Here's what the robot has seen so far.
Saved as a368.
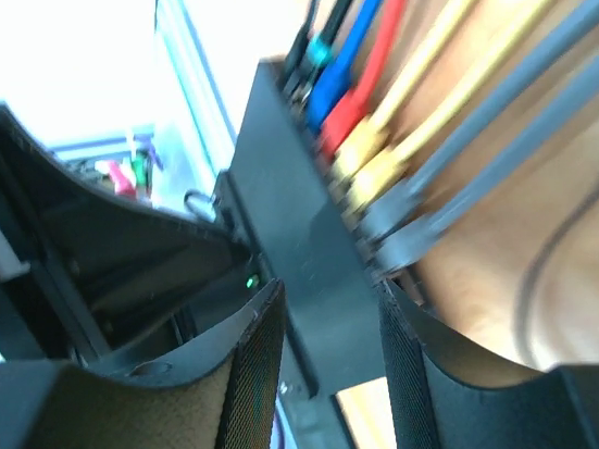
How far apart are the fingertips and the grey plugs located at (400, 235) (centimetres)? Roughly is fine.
About 3 cm
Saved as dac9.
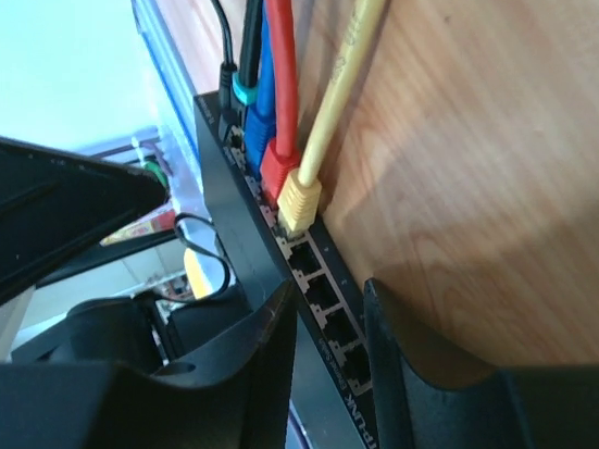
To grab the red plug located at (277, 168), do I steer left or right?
Left
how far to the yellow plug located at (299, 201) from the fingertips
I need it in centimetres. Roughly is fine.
About 3 cm
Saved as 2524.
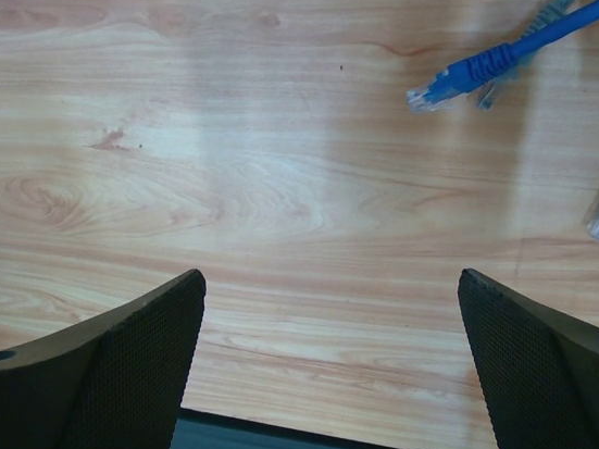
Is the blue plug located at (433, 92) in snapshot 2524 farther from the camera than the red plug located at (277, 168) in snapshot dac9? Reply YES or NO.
YES
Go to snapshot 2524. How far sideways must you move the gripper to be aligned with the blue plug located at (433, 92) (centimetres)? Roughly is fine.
4 cm right
